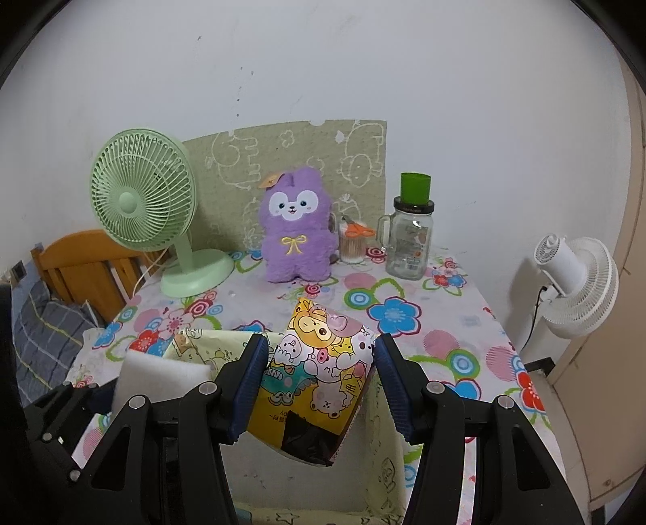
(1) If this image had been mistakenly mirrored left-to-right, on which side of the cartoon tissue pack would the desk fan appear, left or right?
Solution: right
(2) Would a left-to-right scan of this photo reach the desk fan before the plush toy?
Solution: yes
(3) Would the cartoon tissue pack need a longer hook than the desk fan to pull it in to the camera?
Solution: no
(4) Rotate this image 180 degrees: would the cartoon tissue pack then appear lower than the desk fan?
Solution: no
